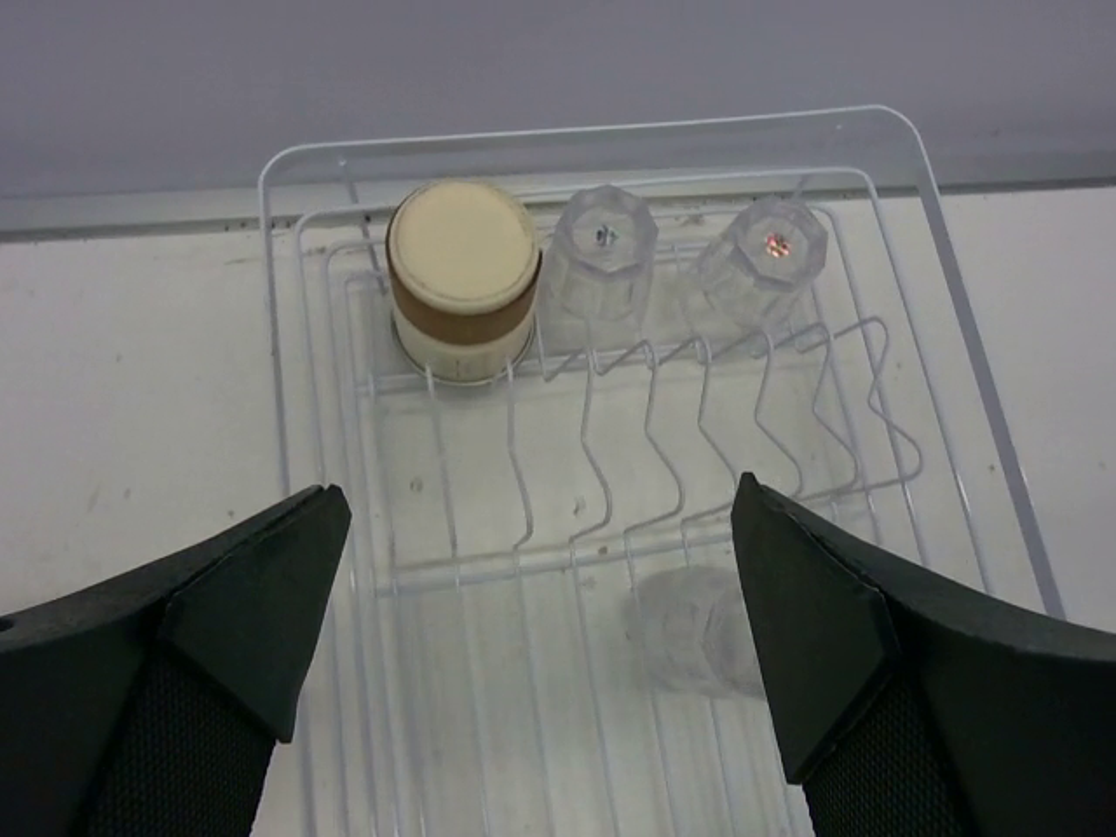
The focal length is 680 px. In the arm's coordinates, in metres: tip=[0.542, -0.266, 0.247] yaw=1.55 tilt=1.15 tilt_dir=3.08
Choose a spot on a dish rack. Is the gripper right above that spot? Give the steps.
Dish rack: at (482, 698)
Going straight down, the gripper lands at: (503, 598)
Gap right in the image ≈ -0.010 m
Gap up in the image ≈ -0.050 m
Image right, in the arm's axes = (cos(yaw), sin(yaw)) = (cos(1.55), sin(1.55)) = (0.021, 1.000)
Image up, in the arm's axes = (-sin(yaw), cos(yaw)) = (-1.000, 0.021)
Move = gap right · image right + gap up · image up = -0.010 · (0.021, 1.000) + (-0.050) · (-1.000, 0.021) = (0.050, -0.011) m
New position = tip + move = (0.542, -0.266) + (0.050, -0.011) = (0.592, -0.277) m
Distance to move = √(0.050² + (-0.011)²) = 0.051 m
Lined up (within 0.02 m)? 0.051 ≥ 0.02, so no
